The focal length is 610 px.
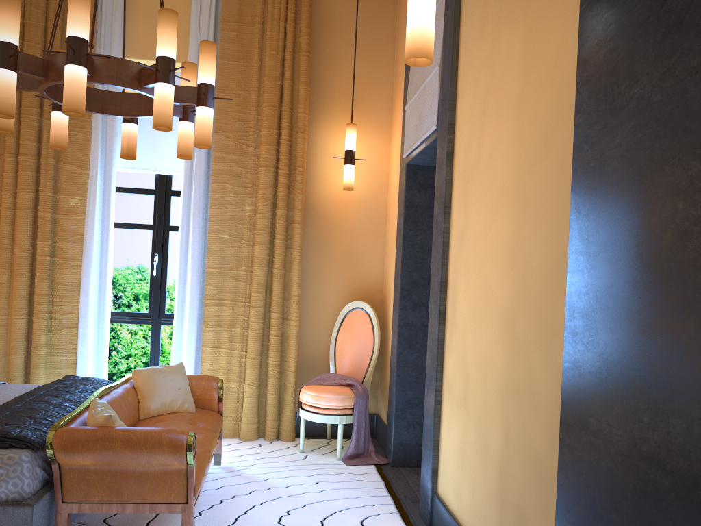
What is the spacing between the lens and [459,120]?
3.20 m

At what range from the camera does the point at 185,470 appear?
2684 mm

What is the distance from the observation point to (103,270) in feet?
15.6

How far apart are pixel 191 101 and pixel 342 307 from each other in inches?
95.7

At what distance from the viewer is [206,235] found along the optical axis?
4.89 metres

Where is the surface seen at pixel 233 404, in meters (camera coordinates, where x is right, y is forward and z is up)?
(-0.93, 4.83, -1.02)

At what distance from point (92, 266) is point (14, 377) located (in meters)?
0.99

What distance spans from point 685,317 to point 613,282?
0.77 ft

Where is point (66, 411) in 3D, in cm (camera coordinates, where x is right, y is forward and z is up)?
(-143, 306, -69)

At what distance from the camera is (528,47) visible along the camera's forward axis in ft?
7.63

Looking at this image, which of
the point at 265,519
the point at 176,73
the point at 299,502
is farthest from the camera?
the point at 176,73

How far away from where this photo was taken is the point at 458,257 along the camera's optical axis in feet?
10.2

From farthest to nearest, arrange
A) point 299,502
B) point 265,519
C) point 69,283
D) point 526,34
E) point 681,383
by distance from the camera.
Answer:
point 69,283 > point 299,502 > point 265,519 > point 526,34 > point 681,383

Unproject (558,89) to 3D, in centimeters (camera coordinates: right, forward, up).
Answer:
(70, 206, 63)

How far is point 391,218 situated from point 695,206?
156 inches

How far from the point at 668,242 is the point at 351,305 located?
391 centimetres

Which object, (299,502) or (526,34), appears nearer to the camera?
(526,34)

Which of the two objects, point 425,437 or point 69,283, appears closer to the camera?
point 425,437

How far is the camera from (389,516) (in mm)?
3373

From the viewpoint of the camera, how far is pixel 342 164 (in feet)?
16.7

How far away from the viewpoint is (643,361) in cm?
114

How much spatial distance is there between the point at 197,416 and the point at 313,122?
2575 mm

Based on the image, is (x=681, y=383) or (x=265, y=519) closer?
(x=681, y=383)
